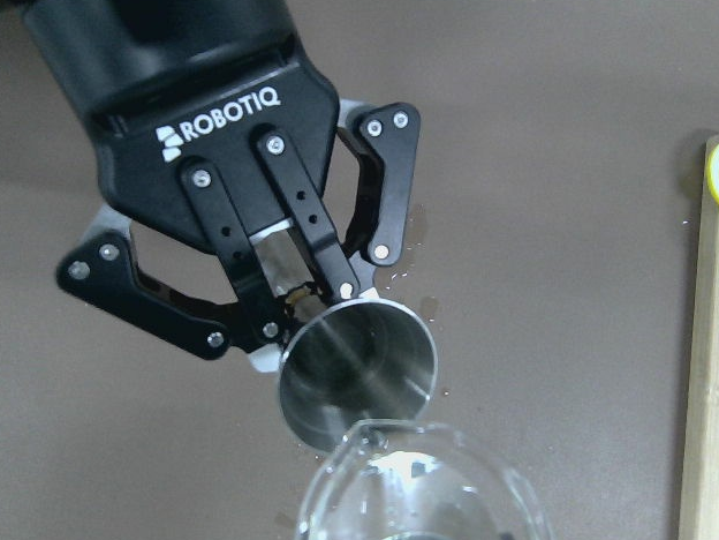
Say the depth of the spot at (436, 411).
About 0.349 m
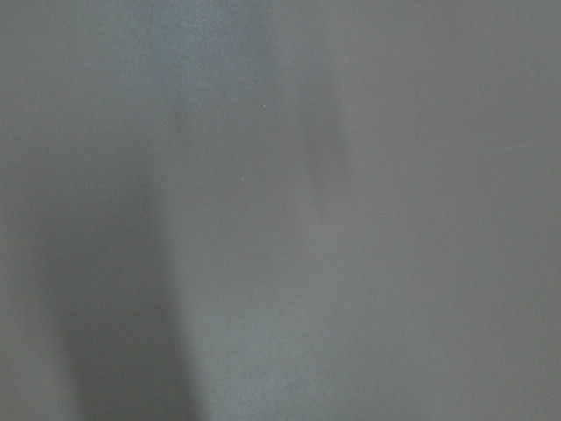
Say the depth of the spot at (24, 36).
About 0.325 m
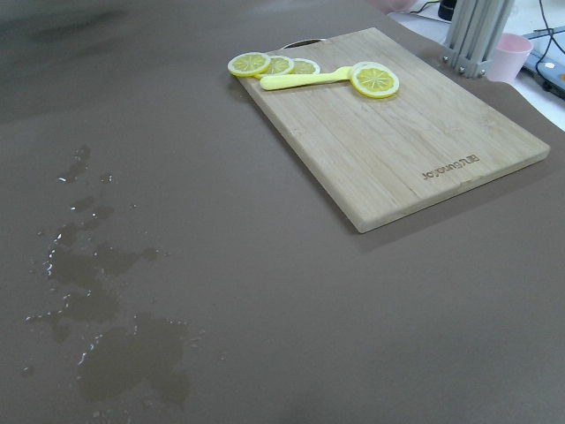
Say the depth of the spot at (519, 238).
About 0.371 m
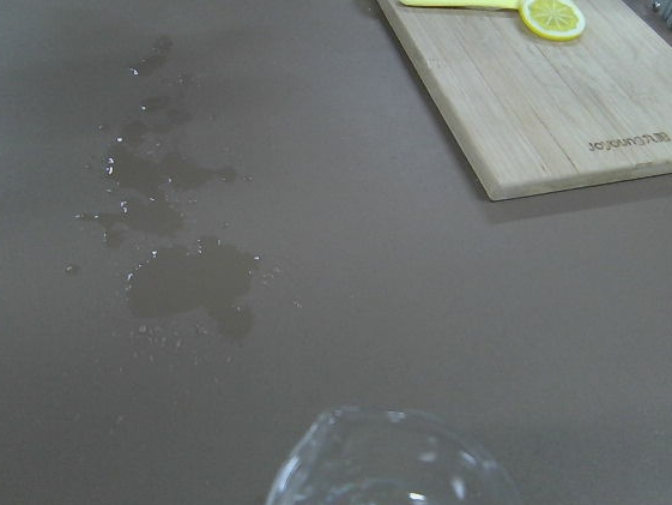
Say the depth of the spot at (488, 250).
About 0.369 m
